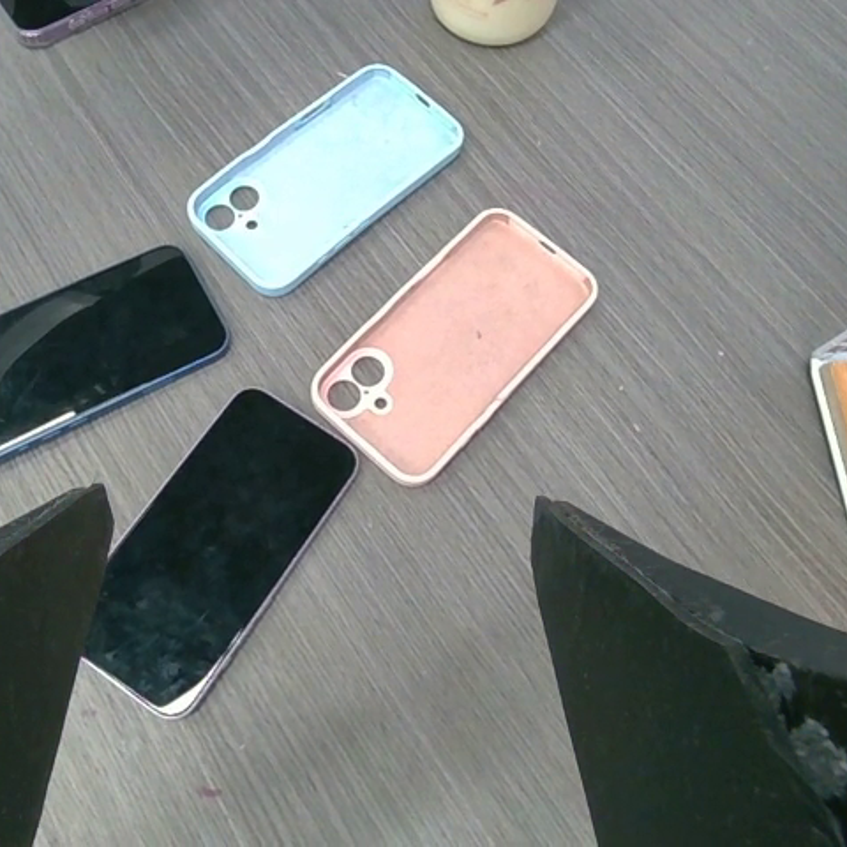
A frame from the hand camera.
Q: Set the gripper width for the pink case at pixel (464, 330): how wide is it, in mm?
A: 77 millimetres
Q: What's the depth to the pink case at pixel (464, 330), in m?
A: 0.389 metres
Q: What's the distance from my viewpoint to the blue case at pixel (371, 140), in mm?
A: 430 millimetres
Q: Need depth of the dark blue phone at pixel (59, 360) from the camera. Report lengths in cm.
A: 37.8 centimetres
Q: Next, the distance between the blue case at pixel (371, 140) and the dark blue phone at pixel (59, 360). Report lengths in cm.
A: 21.0 centimetres
